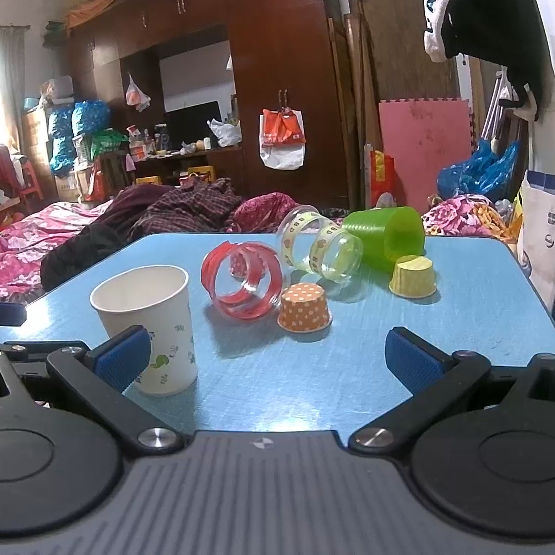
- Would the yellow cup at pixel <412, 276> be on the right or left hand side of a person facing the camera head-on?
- Left.
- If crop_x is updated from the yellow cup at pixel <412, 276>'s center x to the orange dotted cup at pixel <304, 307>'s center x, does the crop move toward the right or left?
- Left.
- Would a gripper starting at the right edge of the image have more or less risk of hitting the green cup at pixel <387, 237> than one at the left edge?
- More.
